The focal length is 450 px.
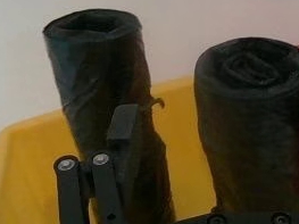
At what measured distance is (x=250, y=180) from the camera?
178mm

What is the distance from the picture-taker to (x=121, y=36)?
23.0 centimetres

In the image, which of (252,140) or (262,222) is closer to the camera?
(262,222)

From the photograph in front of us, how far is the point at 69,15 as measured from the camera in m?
0.260

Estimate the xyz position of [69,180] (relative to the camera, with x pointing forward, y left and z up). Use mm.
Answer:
(157, 26, -22)

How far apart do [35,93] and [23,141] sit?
0.242ft

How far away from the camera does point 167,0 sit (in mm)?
403

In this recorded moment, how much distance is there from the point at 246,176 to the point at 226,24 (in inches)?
10.84

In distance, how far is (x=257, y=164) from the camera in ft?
0.565

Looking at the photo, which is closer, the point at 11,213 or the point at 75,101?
the point at 75,101

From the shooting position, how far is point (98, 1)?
1.285 feet

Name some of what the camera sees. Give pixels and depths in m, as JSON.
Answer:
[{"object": "garbage bag", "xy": [253, 114], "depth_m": 0.159}]

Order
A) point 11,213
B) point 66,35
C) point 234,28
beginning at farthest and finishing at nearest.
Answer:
point 234,28 → point 11,213 → point 66,35

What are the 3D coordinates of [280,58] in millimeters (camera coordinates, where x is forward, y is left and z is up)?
(173, -52, 21)

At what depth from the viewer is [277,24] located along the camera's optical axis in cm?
44.2

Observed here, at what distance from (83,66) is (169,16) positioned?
195 millimetres

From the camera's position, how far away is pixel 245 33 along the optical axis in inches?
17.15

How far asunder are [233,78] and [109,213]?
65mm
